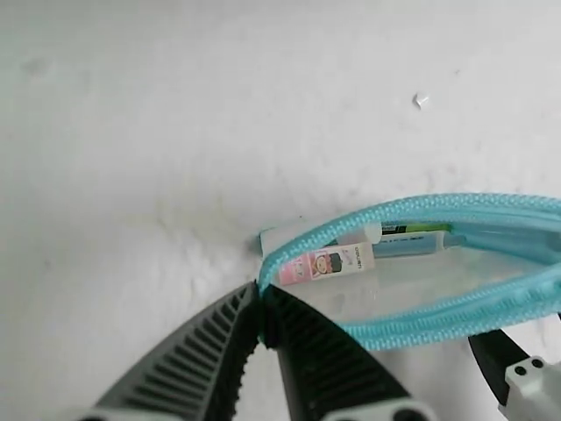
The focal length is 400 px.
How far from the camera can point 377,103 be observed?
31.9 centimetres

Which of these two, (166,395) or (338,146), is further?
(338,146)

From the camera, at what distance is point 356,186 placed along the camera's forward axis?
31.1 centimetres

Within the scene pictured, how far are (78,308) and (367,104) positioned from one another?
0.887 ft

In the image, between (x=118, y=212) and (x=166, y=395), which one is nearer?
(x=166, y=395)

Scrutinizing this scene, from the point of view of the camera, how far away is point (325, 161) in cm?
31.3

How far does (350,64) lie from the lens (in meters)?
0.323

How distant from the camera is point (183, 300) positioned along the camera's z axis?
0.298m

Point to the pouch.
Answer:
(412, 276)

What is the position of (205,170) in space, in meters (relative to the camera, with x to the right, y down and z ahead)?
(-0.051, -0.027, 0.311)

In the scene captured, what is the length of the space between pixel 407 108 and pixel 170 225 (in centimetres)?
20.8

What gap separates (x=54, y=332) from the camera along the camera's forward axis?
11.54 inches

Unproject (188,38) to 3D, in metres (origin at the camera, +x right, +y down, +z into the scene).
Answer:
(-0.067, -0.135, 0.324)

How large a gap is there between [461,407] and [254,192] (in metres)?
0.219

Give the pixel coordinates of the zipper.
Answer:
(394, 210)

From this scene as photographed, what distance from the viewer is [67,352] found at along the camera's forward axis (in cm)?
29.1

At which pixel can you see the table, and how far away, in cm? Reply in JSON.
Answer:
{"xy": [176, 132], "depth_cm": 31.4}

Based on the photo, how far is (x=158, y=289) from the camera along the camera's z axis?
0.299 metres

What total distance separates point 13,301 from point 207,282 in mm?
143
